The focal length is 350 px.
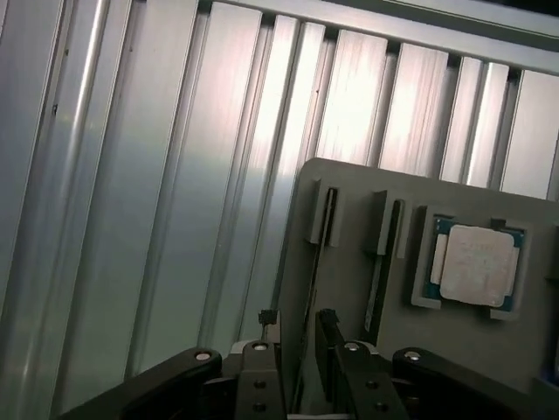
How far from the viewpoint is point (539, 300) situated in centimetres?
20.7

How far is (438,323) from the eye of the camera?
8.05 inches

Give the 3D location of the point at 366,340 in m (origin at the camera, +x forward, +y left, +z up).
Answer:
(0.195, -0.050, -0.072)

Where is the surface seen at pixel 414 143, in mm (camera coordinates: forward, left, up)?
(212, -84, 44)

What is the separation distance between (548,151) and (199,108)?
221 mm

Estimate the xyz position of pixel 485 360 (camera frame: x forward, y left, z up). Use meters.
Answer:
(0.206, -0.125, -0.088)

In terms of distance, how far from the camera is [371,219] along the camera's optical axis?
0.201m

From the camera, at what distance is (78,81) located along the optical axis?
0.674 ft

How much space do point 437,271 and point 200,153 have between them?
154 mm

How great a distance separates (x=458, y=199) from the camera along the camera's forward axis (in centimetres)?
20.7

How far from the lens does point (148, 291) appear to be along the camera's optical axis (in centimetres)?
20.5

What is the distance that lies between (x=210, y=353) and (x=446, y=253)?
0.484ft

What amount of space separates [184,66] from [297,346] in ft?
0.592

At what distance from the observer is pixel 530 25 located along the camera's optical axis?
0.706 feet

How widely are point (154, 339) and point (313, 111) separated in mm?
168

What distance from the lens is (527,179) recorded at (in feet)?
0.702

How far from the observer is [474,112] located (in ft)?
0.706
